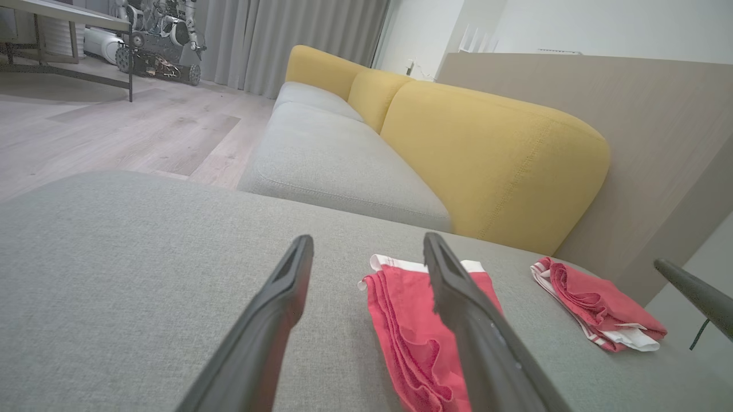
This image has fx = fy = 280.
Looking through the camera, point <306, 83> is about 268.9 centimetres away.
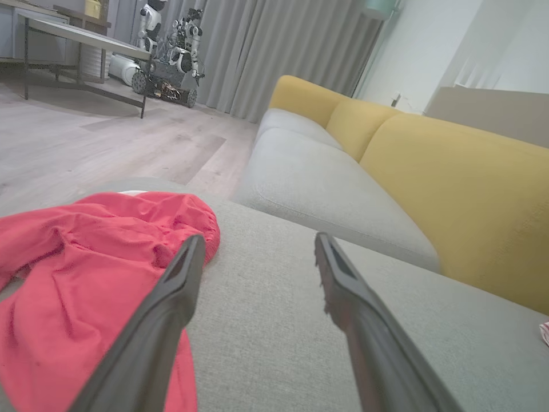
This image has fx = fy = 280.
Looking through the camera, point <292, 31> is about 337.6 centimetres away.
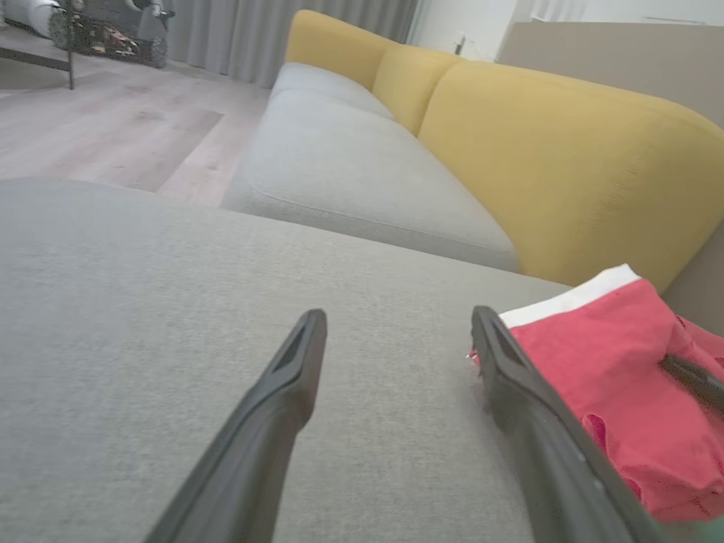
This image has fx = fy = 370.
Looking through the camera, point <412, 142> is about 125.4 centimetres away.
